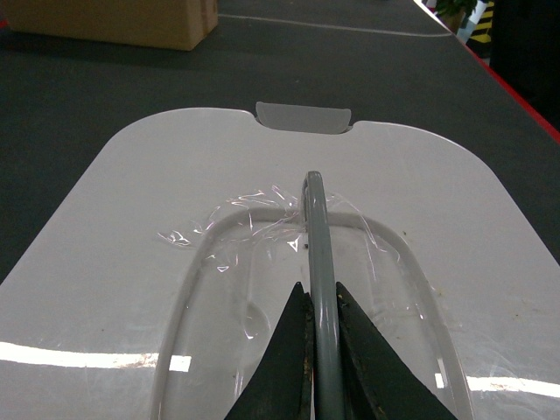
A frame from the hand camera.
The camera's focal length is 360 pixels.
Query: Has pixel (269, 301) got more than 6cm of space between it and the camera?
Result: Yes
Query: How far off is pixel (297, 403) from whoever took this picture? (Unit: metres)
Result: ~0.061m
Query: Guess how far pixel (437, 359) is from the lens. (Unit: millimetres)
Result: ~124mm
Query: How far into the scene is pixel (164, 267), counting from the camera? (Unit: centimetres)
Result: ~14.6cm
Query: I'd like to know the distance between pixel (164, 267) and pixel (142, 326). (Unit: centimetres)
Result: ~2.9cm
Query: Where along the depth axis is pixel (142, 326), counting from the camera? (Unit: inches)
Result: ~4.9in
